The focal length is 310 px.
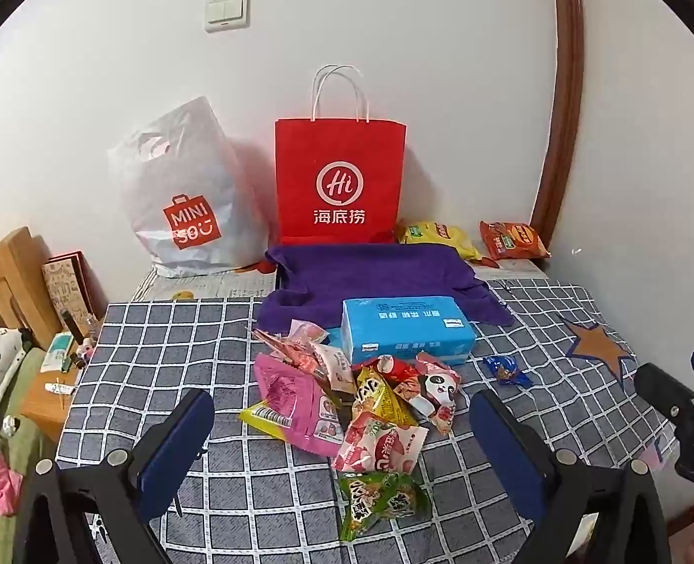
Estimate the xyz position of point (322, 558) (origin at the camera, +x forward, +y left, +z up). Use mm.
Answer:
(174, 19, -225)

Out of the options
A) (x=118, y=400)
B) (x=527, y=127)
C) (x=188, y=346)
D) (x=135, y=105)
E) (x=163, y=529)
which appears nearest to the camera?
(x=163, y=529)

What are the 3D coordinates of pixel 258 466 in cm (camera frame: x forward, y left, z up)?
(24.3, 8.4, -17.3)

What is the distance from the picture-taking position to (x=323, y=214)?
0.57 meters

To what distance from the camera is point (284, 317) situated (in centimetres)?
40.7

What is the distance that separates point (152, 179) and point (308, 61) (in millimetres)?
361

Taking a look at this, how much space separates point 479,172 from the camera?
667 mm

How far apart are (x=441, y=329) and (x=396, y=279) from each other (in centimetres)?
20.8

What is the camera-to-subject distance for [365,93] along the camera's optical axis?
21.07 inches

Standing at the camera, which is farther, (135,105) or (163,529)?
(135,105)

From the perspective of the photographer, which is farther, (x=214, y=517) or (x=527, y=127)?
(x=527, y=127)

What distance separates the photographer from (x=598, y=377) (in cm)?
33.6

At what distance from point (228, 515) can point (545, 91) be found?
99.3 cm

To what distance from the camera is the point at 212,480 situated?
225mm

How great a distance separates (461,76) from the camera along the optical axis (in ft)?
1.73

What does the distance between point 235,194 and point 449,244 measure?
1.446 feet

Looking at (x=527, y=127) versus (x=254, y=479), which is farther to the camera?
(x=527, y=127)

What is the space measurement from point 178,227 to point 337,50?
451 millimetres

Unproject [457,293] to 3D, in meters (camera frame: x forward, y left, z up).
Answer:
(0.508, -0.191, -0.019)

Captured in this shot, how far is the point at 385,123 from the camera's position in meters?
0.48

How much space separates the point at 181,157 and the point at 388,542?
1.807 feet

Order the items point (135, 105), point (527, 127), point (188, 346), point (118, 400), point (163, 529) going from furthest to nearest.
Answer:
point (527, 127), point (135, 105), point (188, 346), point (118, 400), point (163, 529)

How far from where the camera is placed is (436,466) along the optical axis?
9.88 inches
